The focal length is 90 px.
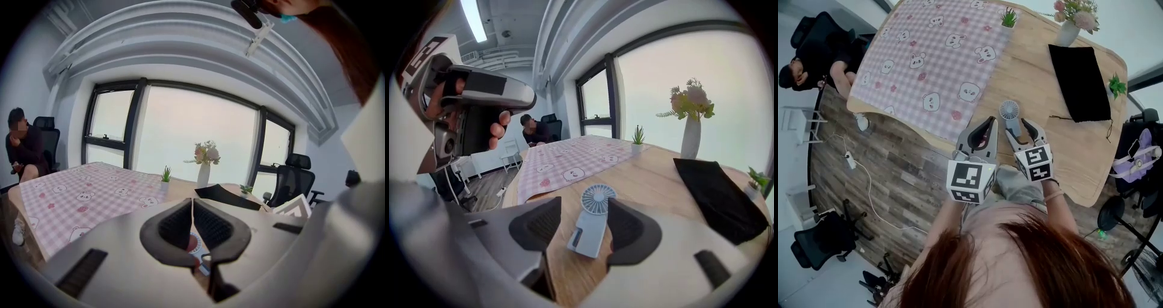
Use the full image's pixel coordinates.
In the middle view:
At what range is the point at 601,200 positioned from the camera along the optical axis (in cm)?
15.7

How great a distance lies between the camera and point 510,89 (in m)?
0.063

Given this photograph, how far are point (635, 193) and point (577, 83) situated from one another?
207.0 cm

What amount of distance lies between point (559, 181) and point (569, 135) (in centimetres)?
171.8

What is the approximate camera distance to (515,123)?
2037mm

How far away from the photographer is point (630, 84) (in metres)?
0.826

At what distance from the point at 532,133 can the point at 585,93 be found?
120.5 centimetres

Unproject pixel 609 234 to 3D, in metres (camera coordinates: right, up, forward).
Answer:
(0.044, -0.140, 0.124)

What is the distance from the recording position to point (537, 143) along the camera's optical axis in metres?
1.200

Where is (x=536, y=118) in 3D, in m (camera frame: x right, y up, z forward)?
(-1.306, 0.989, 2.268)

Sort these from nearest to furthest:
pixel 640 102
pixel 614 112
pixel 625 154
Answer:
pixel 625 154, pixel 640 102, pixel 614 112

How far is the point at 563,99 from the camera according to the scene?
167.8 centimetres

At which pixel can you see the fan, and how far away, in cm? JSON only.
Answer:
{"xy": [591, 226], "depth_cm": 11.8}

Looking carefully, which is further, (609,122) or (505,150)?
(505,150)

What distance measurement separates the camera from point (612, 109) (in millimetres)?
1056

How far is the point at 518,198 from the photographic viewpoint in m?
0.221

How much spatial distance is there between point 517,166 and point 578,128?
1830 millimetres

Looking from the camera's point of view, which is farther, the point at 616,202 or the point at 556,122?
the point at 556,122
